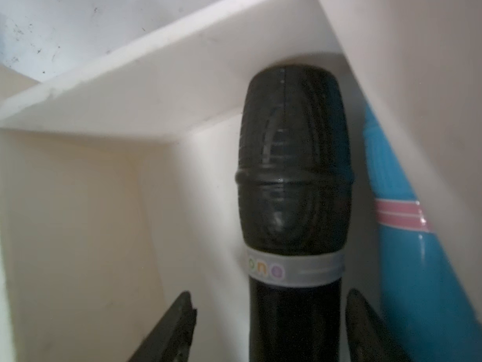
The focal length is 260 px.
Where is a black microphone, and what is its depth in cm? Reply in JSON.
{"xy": [293, 179], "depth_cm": 8.0}
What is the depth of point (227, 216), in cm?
13.7
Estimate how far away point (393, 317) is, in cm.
8.1
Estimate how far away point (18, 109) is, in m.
0.08
